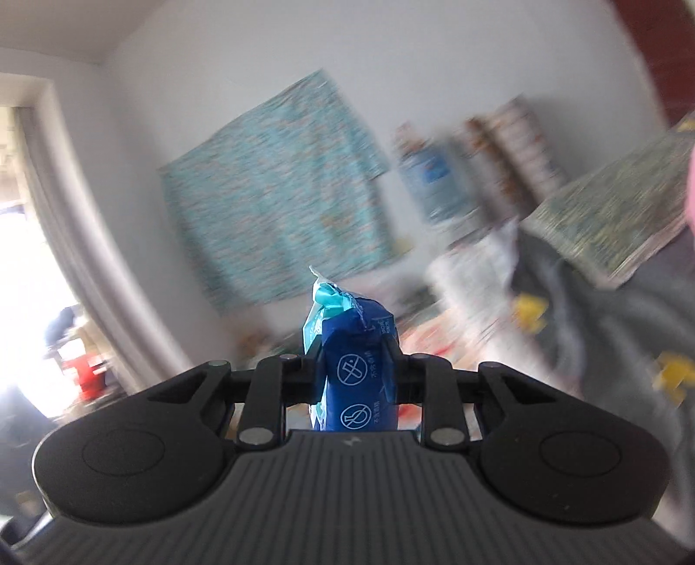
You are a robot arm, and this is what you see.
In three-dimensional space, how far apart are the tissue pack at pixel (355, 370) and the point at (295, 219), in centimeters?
173.7 centimeters.
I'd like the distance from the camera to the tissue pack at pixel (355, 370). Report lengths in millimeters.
118 millimeters.
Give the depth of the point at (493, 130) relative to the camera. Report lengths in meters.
1.731 meters.
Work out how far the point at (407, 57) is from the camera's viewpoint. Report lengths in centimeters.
165.0 centimeters.
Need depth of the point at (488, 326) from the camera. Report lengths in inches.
17.1 inches.
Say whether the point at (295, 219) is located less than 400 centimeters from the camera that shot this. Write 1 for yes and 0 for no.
1
